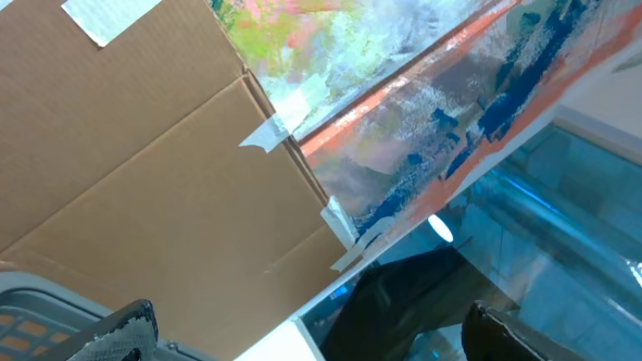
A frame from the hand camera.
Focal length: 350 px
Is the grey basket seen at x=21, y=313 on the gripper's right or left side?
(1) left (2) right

1

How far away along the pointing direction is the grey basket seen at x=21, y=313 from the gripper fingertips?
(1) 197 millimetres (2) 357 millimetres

1

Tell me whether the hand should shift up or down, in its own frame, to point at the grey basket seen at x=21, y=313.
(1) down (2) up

1

